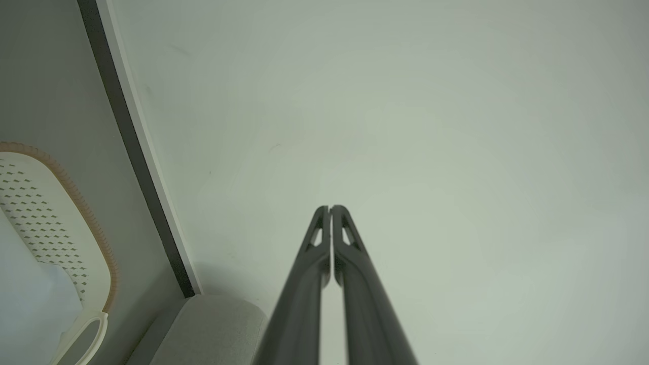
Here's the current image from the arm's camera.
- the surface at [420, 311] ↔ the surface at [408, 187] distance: 19.9 inches
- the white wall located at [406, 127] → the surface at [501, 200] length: 13.4 inches
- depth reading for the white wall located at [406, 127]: 22.3 inches
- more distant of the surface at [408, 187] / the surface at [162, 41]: the surface at [408, 187]
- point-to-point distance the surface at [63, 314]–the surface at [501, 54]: 35.8 inches
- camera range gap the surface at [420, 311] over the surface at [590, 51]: 15.5 inches
